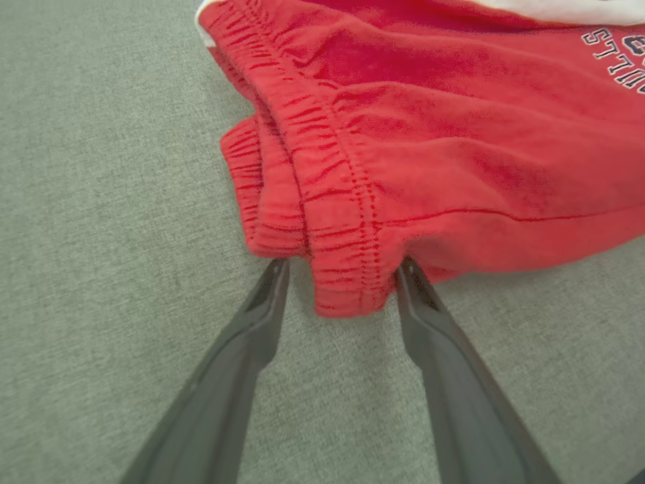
distance the shorts at [480, 147] and the spot at pixel [278, 445]
Use cm. 11.4 centimeters
the camera and the shorts at [480, 147] more than 20 centimeters apart? no
From this vantage point, how far off is the spot at pixel [278, 445]? Use cm. 10.3 centimeters
